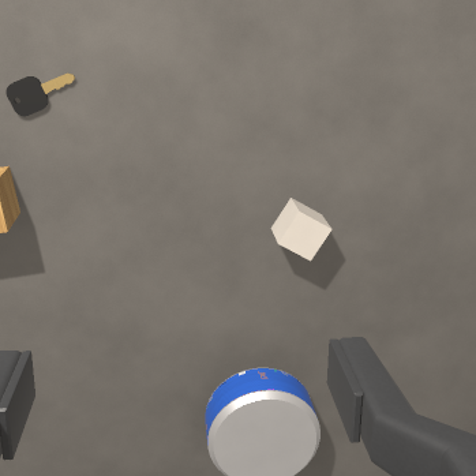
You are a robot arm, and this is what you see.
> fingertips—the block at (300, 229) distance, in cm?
about 25.5 cm
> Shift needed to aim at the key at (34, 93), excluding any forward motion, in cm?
9.3 cm to the left, 2.9 cm up
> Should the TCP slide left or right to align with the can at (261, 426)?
right
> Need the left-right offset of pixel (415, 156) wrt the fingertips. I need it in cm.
16.8 cm to the right
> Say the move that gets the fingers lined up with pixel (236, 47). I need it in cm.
3.9 cm to the right, 5.8 cm up
